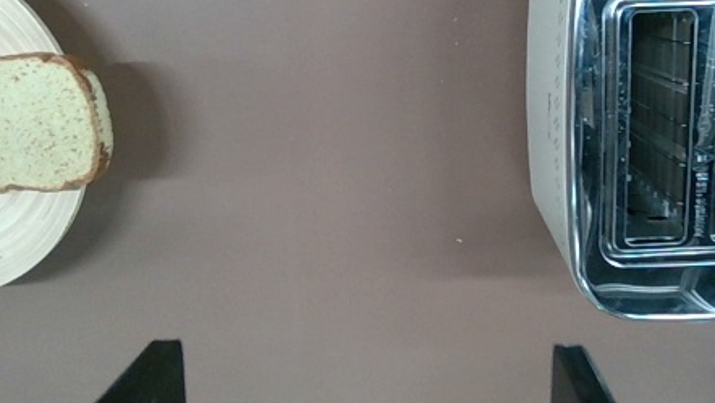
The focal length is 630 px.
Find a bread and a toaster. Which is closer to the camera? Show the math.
Bread: pixel (31, 110), depth ≈ 50.8 cm
Toaster: pixel (681, 39), depth ≈ 36.4 cm
Comparison: 36.4 < 50.8
Closer to the camera: toaster
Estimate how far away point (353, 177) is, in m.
0.555
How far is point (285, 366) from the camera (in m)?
0.593
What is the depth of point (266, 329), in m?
0.586
